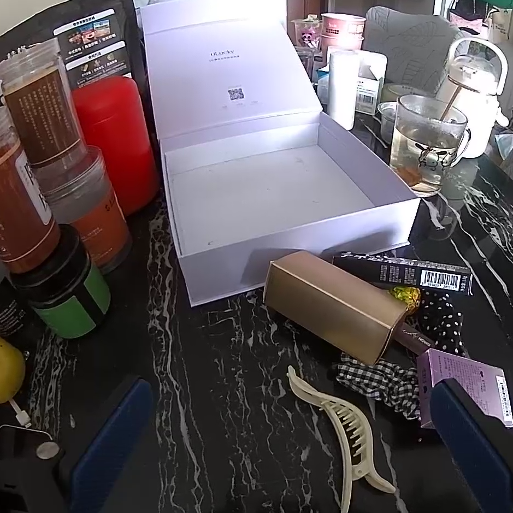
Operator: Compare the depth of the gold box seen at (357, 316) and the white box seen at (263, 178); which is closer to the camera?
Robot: The closer one is the gold box.
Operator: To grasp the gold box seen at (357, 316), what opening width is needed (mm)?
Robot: Maybe 52 mm.
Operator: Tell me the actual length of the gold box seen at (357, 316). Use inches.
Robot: I'd guess 3.9 in.
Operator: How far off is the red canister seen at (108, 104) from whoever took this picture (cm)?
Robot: About 26.3 cm from the camera.
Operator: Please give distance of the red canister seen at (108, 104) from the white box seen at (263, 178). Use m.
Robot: approx 0.205 m
